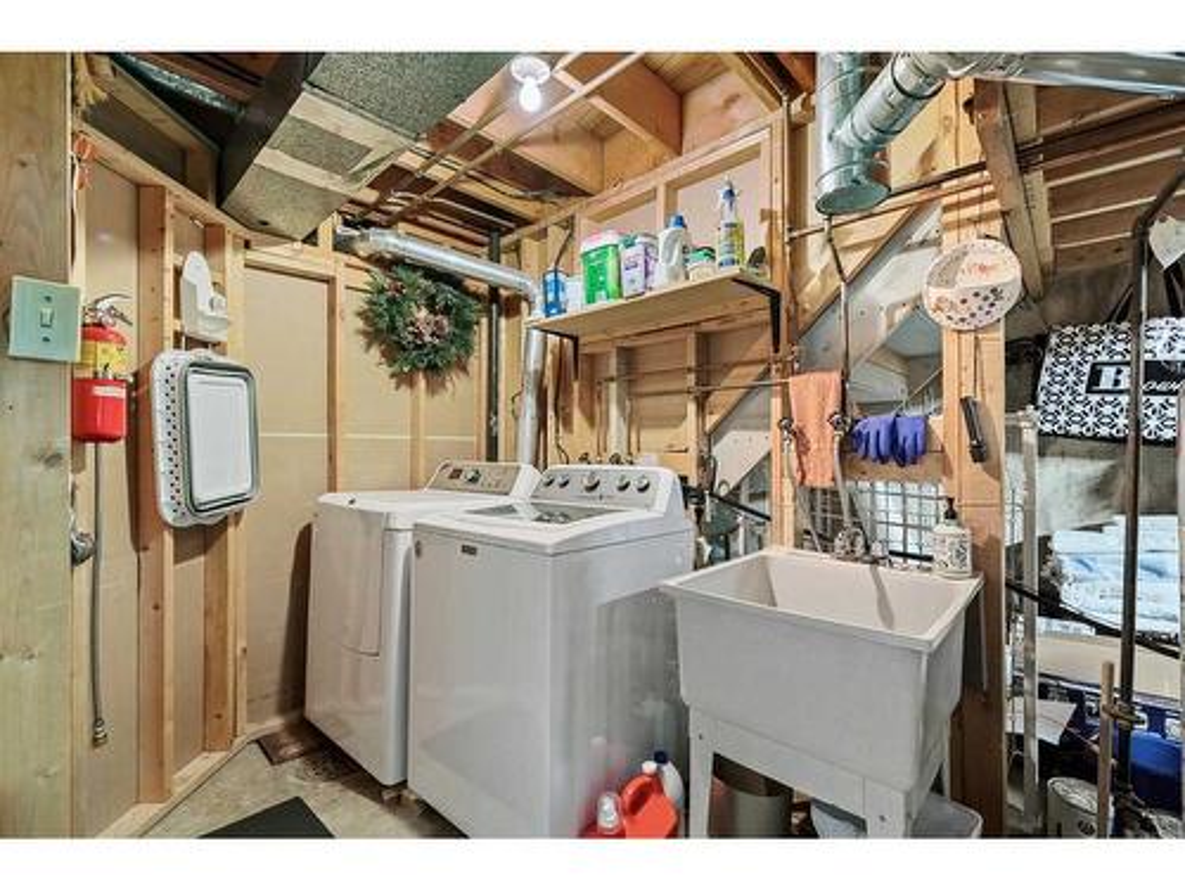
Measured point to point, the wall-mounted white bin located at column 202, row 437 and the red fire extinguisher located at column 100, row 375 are 37 centimetres apart.
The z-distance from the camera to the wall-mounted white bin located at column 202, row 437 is 183 centimetres.
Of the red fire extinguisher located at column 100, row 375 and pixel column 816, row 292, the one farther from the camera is pixel column 816, row 292.
